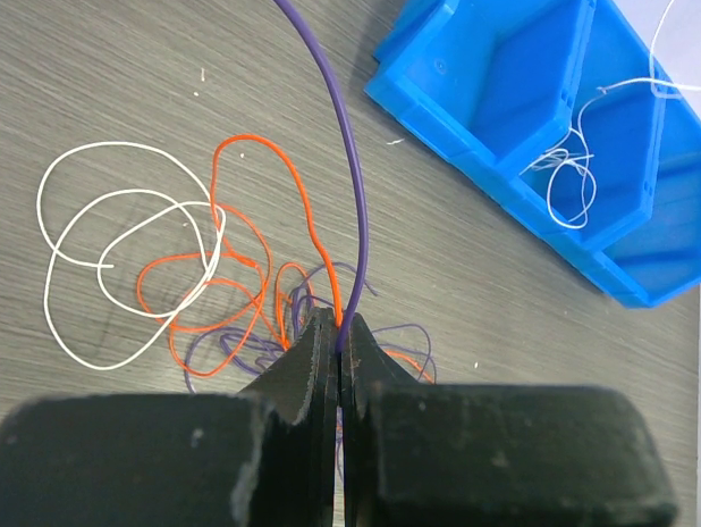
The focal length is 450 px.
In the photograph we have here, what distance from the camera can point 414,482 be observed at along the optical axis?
1.19 inches

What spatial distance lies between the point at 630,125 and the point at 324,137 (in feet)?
1.218

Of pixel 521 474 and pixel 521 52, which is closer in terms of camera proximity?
pixel 521 474

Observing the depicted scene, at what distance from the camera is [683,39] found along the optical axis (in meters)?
0.659

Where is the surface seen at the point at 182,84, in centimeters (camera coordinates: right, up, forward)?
(-12.6, 13.3, 33.1)

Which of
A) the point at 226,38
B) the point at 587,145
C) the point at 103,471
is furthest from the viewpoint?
the point at 587,145

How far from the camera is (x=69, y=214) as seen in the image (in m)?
0.282

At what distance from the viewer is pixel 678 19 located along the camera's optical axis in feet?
2.078

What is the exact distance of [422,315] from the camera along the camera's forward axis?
1.402 feet

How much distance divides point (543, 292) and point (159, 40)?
0.469m

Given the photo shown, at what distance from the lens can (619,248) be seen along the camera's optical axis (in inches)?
24.19

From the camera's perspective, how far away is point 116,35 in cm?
31.0

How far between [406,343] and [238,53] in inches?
11.29

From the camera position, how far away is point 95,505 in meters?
0.029

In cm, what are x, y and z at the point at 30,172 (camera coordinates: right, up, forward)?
(-19.9, 5.7, 27.3)

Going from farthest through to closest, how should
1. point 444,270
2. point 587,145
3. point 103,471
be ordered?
1. point 587,145
2. point 444,270
3. point 103,471

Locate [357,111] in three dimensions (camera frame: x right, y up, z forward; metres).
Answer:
(0.007, 0.141, 0.416)

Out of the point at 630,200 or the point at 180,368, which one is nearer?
the point at 180,368

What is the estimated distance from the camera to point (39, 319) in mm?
266

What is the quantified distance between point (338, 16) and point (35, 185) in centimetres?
29.8

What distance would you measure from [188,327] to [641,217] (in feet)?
1.478

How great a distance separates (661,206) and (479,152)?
35.3cm

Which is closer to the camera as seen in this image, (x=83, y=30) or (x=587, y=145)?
(x=83, y=30)
